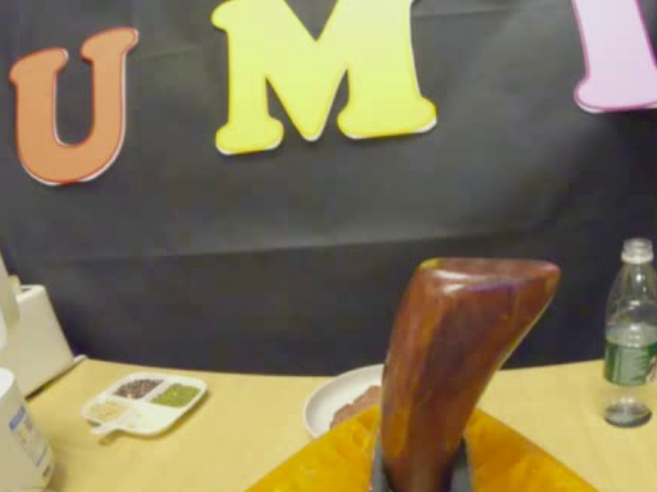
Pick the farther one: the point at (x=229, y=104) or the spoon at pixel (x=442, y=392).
The point at (x=229, y=104), by depth.
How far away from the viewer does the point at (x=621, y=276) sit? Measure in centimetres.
About 40.9 cm from the camera.
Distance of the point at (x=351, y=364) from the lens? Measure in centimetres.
That's 78.1 cm.
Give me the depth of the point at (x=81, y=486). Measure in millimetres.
Depth: 426 mm.
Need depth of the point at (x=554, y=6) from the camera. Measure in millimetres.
Estimated at 581 mm.
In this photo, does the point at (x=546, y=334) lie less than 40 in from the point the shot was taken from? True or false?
true
